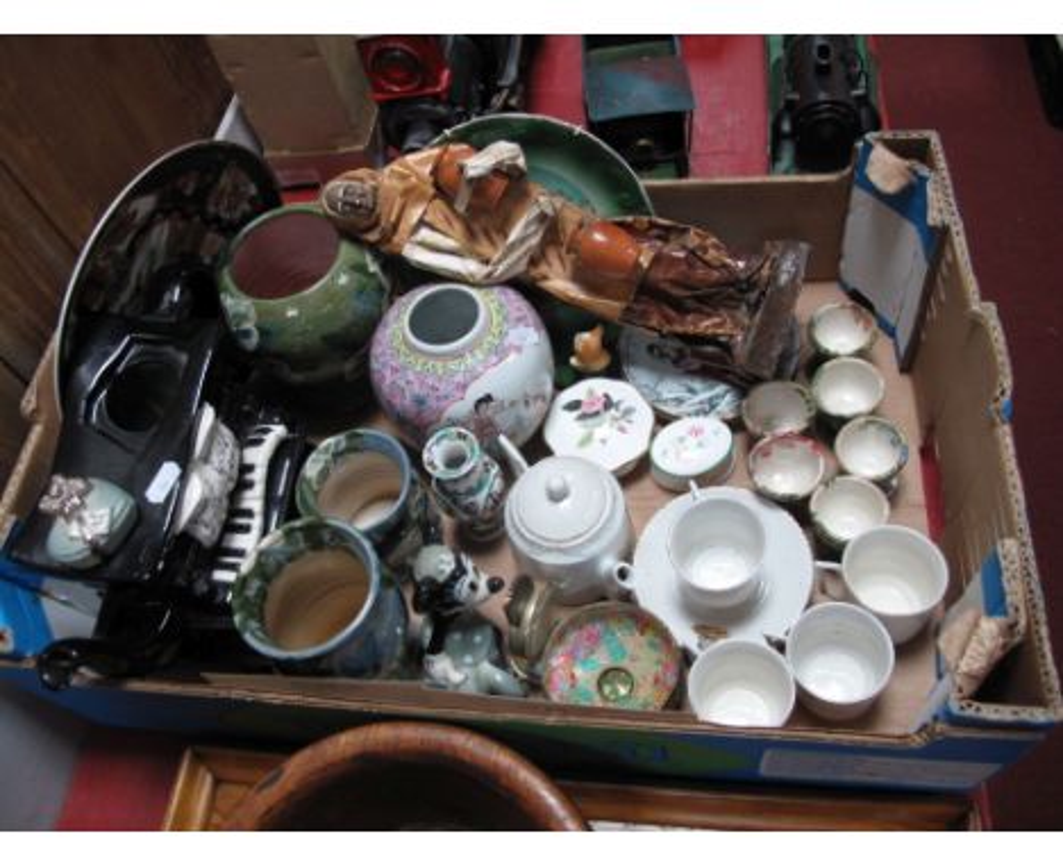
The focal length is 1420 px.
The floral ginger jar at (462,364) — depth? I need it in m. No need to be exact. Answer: Maybe 0.85 metres.
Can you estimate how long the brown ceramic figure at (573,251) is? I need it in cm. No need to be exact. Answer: Best guess, 30 centimetres.
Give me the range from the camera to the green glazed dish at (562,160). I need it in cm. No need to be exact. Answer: The depth is 94 centimetres.
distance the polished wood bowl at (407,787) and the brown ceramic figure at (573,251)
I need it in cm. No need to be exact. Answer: Best guess: 34 centimetres.
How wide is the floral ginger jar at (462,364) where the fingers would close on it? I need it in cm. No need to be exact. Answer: Around 11 centimetres, I'd say.
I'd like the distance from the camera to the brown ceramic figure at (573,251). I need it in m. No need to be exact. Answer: Depth: 0.89 metres.
